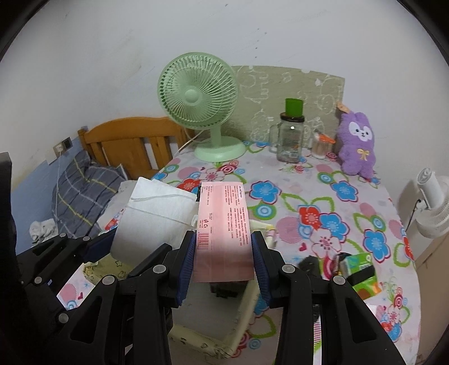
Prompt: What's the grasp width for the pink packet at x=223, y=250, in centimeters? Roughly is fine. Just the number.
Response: 4

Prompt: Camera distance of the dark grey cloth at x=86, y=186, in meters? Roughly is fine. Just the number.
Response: 0.76

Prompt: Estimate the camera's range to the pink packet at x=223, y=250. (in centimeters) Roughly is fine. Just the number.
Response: 11

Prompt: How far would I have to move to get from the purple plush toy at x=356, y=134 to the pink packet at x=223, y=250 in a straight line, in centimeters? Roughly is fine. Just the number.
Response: 53

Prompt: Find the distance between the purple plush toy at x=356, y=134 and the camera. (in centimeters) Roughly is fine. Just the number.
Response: 38

